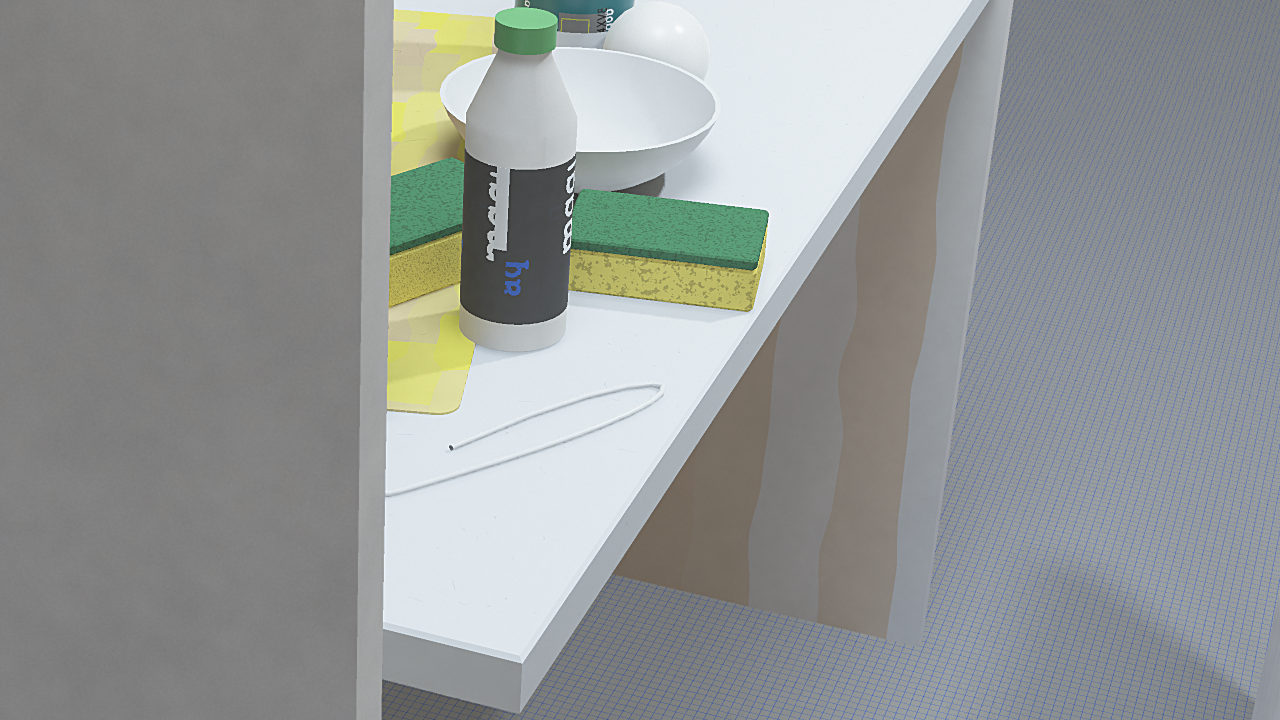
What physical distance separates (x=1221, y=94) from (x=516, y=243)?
2.409 metres

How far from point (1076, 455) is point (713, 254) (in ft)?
4.187

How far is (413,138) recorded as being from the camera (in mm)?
1442

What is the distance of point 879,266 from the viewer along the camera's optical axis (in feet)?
6.517

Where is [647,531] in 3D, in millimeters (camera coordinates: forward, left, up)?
(2172, -7, -154)

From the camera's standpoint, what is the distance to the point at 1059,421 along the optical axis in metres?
2.518

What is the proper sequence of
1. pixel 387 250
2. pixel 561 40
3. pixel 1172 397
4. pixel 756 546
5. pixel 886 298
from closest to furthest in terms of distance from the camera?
1. pixel 387 250
2. pixel 561 40
3. pixel 886 298
4. pixel 756 546
5. pixel 1172 397

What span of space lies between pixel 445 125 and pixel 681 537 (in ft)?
2.551

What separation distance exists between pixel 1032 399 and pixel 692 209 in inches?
51.85

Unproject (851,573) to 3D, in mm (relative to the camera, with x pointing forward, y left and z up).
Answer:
(2122, -185, -187)

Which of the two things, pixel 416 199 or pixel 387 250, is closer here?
pixel 387 250

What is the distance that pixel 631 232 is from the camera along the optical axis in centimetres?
127.3

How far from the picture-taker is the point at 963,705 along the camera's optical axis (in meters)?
2.058

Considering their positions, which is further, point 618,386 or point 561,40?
point 561,40

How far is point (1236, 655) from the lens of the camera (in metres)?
2.152

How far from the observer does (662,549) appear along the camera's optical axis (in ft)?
7.136

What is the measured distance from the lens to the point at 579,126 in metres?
1.457

